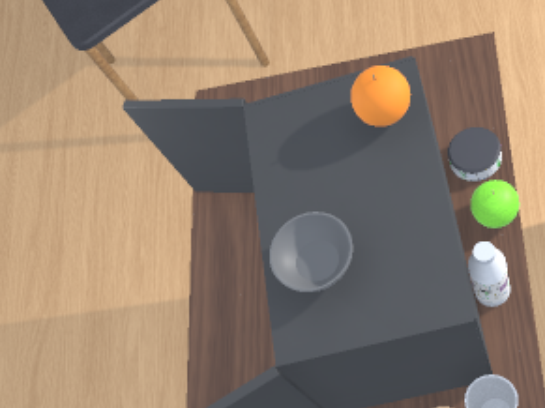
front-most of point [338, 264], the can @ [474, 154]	point [338, 264]
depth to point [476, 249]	109 centimeters
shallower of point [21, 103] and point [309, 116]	point [309, 116]
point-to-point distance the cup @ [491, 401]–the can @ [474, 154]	40 centimeters
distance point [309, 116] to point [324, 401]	40 centimeters
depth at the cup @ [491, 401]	113 centimeters
